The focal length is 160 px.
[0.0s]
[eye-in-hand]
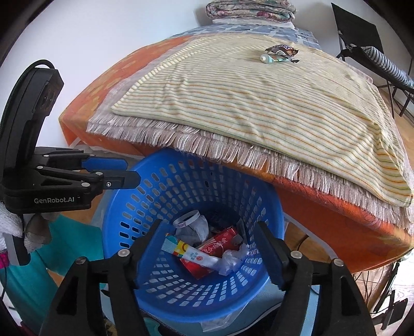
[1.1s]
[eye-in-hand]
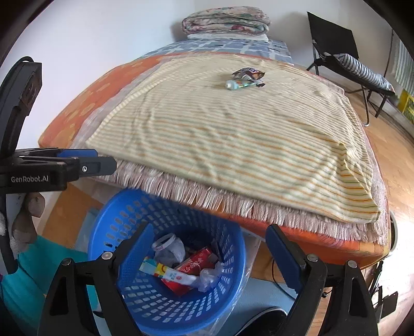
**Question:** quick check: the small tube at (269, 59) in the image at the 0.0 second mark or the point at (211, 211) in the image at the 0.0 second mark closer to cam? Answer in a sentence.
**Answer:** The small tube at (269, 59) in the image at the 0.0 second mark is closer.

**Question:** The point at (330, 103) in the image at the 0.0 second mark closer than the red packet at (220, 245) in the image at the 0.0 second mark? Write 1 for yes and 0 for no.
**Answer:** 1

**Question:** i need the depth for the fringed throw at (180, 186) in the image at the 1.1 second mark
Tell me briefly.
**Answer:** Maybe 186 mm.

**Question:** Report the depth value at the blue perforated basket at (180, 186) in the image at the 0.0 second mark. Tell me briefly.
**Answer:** Estimated at 331 mm.

